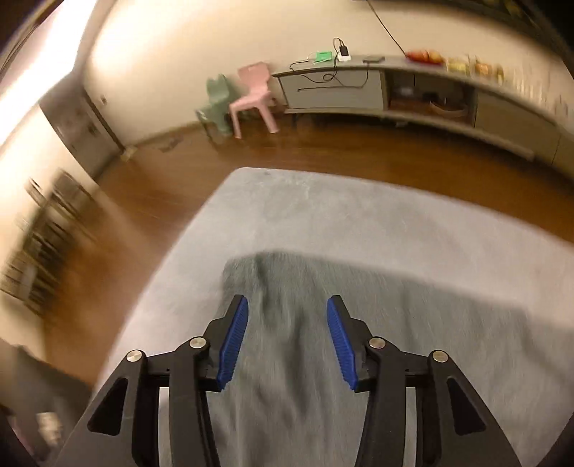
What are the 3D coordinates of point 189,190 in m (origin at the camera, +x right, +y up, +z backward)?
(-0.626, 0.340, -1.342)

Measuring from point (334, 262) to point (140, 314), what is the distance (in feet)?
0.808

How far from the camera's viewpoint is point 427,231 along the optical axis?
0.192 meters

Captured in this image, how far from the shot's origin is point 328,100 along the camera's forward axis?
1.006m

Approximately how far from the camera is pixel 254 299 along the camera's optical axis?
204 mm

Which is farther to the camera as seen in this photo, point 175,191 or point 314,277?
point 175,191

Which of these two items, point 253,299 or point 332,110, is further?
point 332,110

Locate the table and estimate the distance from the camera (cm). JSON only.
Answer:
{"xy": [359, 208], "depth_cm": 23.3}

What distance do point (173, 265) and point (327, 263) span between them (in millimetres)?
195

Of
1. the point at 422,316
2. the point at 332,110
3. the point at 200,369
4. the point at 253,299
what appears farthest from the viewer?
the point at 332,110

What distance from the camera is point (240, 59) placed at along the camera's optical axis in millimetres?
1255

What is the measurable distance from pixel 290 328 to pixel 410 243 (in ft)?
0.456

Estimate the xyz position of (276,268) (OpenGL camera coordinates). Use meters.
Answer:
(-0.008, -0.026, -0.218)

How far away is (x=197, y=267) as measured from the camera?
248 millimetres

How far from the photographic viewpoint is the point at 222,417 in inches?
5.55

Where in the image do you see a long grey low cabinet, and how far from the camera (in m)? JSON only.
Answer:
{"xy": [377, 90], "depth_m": 0.829}

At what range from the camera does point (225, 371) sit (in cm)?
6.8

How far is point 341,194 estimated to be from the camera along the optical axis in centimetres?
25.1
